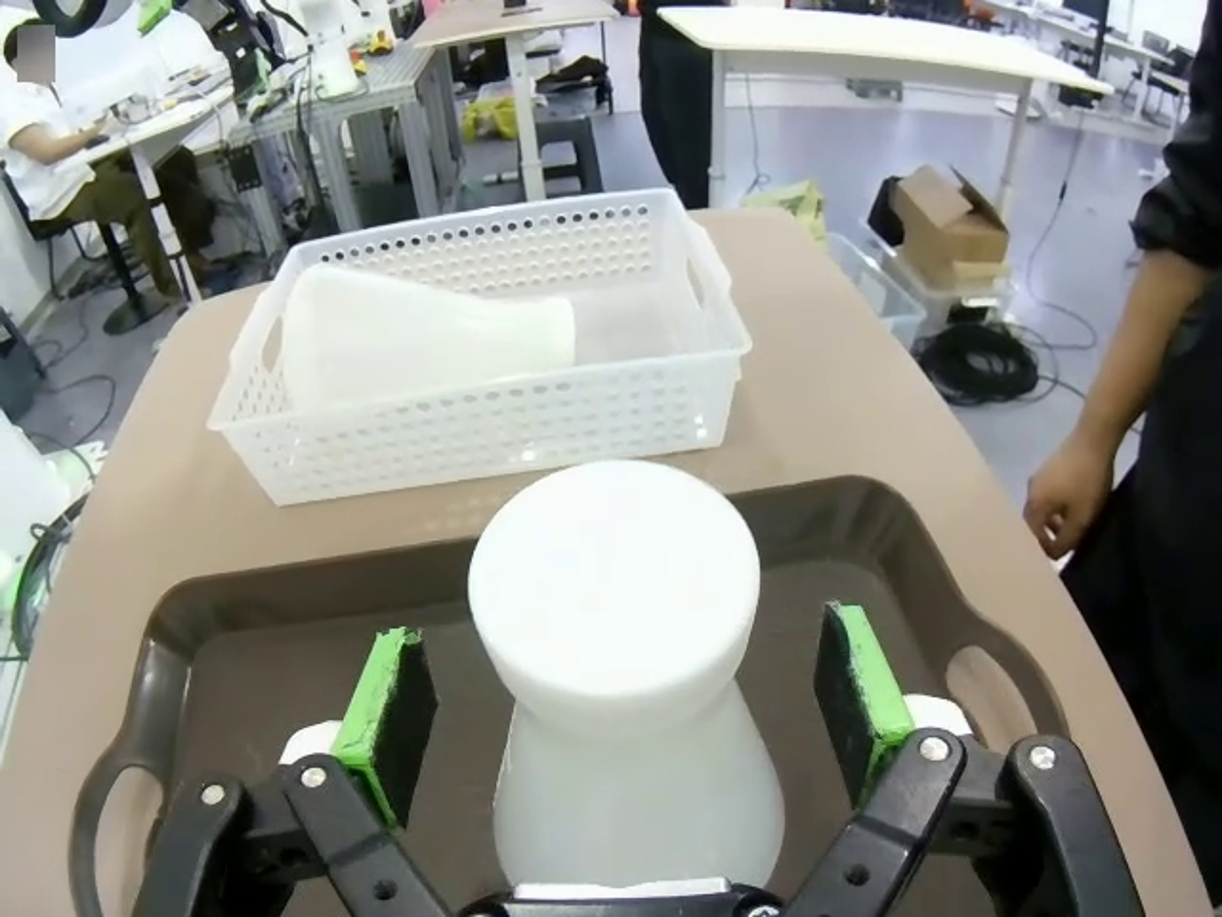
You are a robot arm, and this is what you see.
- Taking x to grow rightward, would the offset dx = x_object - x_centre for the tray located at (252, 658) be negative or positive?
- negative
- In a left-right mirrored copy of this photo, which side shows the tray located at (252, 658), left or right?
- right
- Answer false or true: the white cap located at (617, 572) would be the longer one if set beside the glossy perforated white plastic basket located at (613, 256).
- false
